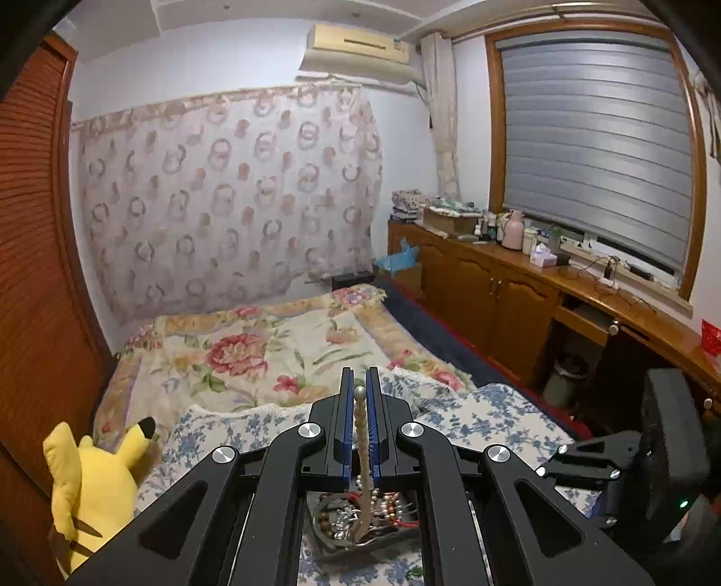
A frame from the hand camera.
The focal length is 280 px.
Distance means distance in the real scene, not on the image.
Straight-line distance, point x=433, y=221 to point x=171, y=115: 6.5 ft.
Depth comparison of point x=164, y=312 and point x=171, y=115: the farther is point x=164, y=312.
Looking through the camera, point x=562, y=156 is about 3.9 ft away.
From the camera's viewpoint, the farther of point x=408, y=518 and point x=244, y=99 is point x=244, y=99.
Along the camera's viewing axis, point x=433, y=221 is 5.9 ft out.
